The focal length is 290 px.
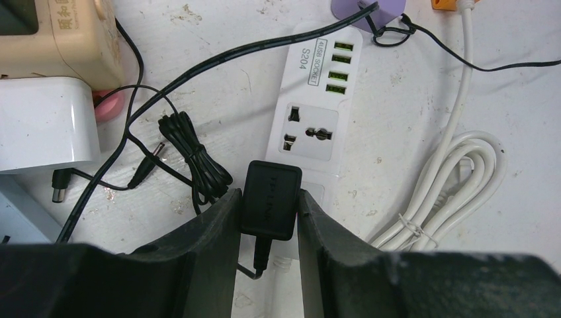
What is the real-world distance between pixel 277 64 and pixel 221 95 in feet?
0.17

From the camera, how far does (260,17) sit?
0.22m

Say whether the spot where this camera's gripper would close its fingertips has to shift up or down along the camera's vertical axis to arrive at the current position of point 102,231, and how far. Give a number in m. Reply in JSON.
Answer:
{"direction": "down", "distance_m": 0.027}

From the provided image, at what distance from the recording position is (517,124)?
29.3cm

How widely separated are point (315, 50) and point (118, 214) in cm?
18.3

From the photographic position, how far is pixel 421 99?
0.854 feet

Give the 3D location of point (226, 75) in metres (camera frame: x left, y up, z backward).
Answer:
(0.039, 0.064, -0.210)

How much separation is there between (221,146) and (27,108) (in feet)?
0.35

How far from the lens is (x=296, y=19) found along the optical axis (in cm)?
22.9

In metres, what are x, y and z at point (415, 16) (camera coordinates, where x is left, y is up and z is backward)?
(-0.128, 0.136, -0.265)

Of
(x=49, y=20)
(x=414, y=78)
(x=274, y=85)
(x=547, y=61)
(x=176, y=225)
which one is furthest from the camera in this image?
(x=547, y=61)

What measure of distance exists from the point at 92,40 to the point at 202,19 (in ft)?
0.34

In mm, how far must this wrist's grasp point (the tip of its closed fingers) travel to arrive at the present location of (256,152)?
69

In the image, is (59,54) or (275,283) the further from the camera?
(275,283)

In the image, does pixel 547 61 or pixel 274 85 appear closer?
pixel 274 85

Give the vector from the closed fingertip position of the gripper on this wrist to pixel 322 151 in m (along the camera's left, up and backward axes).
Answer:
(-0.037, 0.025, -0.064)

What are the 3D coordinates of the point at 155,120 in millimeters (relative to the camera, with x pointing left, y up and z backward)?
(84, 28, -194)

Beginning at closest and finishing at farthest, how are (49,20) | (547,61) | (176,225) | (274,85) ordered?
(49,20), (176,225), (274,85), (547,61)

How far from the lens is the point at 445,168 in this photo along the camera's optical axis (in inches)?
9.16

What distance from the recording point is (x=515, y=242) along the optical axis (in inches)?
11.08

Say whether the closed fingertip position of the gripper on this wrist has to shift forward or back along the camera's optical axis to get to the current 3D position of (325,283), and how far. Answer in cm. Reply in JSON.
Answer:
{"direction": "back", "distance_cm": 9.2}

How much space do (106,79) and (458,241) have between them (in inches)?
11.99

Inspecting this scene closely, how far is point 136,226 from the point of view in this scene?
187 millimetres

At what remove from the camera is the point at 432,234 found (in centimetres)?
21.8

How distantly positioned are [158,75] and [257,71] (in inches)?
2.79

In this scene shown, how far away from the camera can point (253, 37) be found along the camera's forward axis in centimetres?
21.8
